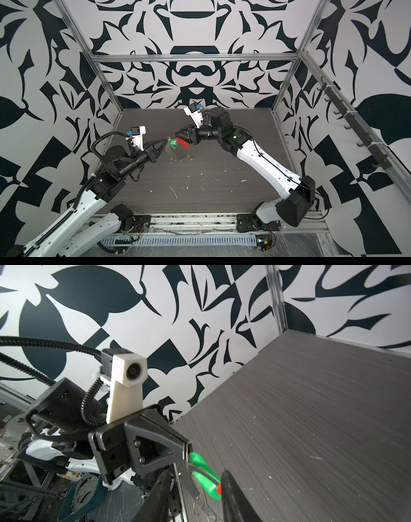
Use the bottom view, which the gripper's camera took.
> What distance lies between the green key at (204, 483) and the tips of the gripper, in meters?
about 0.058 m
